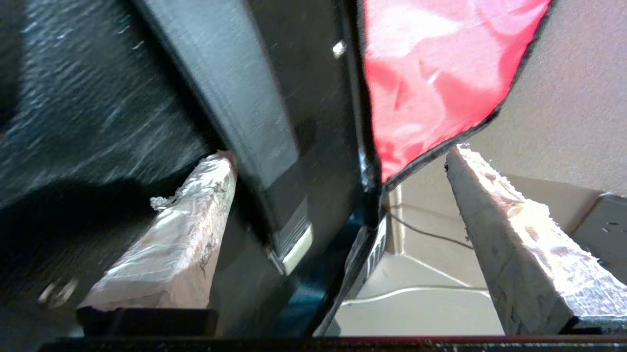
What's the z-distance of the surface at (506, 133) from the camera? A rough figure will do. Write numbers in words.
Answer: Thirty-seven centimetres
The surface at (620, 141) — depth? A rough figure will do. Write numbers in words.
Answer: Thirty centimetres
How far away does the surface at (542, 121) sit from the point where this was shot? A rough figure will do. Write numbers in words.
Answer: Thirty-four centimetres
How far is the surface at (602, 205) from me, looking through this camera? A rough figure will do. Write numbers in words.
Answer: Thirty-six centimetres
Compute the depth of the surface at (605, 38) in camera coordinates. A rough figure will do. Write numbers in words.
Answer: Twenty-five centimetres
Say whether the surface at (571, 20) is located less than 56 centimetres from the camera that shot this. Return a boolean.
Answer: True
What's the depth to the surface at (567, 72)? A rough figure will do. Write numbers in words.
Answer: Twenty-nine centimetres
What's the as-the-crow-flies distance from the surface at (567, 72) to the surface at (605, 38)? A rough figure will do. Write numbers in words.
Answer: Four centimetres
